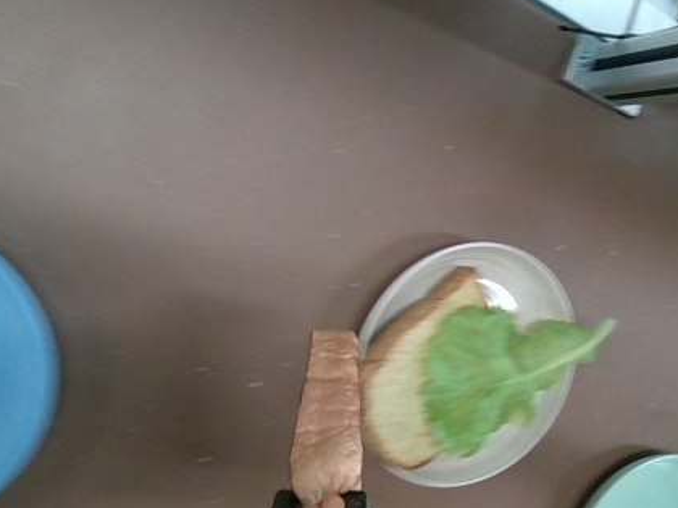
Q: What distance is the slice at (326, 429) from the camera at?
A. 17.2 centimetres
B. 7.5 centimetres
C. 11.4 centimetres
A: A
Q: need distance the slice at (326, 429) to the point at (302, 407)
A: 1.6 centimetres.
Q: Checking: how far is the point at (662, 360) from the point at (573, 124)?
A. 122.4 centimetres
B. 43.3 centimetres
C. 25.8 centimetres
D. 72.8 centimetres
A: C
Q: Give the range difference of the point at (84, 336) relative to the point at (302, 407).
A. 21.8 centimetres
B. 192.7 centimetres
C. 45.1 centimetres
D. 93.2 centimetres
A: A
